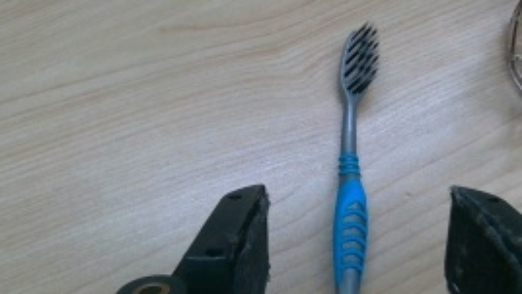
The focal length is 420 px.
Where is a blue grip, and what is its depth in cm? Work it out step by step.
Pixel: (349, 207)
Edge pixels: (350, 154), (350, 269)
Size in pixels = 269 - 154 = 115 px
Real size ≈ 4.5 cm
Distance = focal length · real size / size in pixels = 420 · 4.5 / 115 = 16.4 cm
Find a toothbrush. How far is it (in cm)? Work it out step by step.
Pixel: (359, 61)
Edge pixels: (333, 225), (366, 226)
Size in pixels = √((366 - 333)² + (226 - 225)²) = 33 px
Real size ≈ 1.2 cm
Distance = focal length · real size / size in pixels = 420 · 1.2 / 33 = 15.3 cm
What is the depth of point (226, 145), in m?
0.175
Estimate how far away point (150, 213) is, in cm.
16.7
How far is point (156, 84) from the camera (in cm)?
18.5
